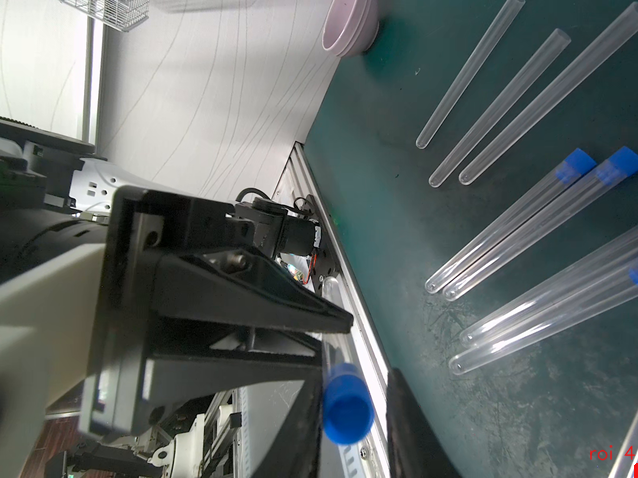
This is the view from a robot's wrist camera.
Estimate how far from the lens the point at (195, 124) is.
about 614 mm
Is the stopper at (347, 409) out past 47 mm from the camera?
yes
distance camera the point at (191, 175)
about 685 mm
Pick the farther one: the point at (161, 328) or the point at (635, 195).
the point at (635, 195)
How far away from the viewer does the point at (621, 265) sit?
about 143 mm
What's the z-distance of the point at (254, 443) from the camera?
about 561 mm
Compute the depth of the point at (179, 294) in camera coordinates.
about 112 mm
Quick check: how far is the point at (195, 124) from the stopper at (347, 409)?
about 661 mm
